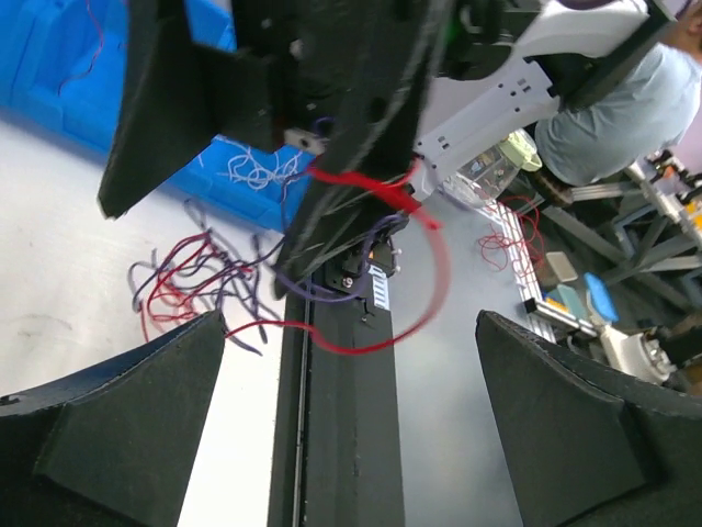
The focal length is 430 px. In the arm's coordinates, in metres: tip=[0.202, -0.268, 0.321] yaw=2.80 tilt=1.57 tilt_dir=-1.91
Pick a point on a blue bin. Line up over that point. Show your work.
Blue bin: at (71, 101)
Spot straight below the gripper: (120, 484)
Error right in the picture ~ -0.164 m
Error up in the picture ~ 0.309 m
Picture right, in the arm's axes = (cos(yaw), sin(yaw)) = (cos(2.80), sin(2.80)) = (-0.942, 0.335)
Picture up, in the arm's axes = (-sin(yaw), cos(yaw)) = (-0.335, -0.942)
Move = error right * picture right + error up * picture up = -0.164 * (-0.942, 0.335) + 0.309 * (-0.335, -0.942) = (0.051, -0.346) m
Goal = tip + move = (0.202, -0.268) + (0.051, -0.346) = (0.253, -0.614) m
Distance to move = sqrt(0.051**2 + (-0.346)**2) = 0.350 m
Lined up to begin with (within 0.02 m)? 0.350 >= 0.02, so no
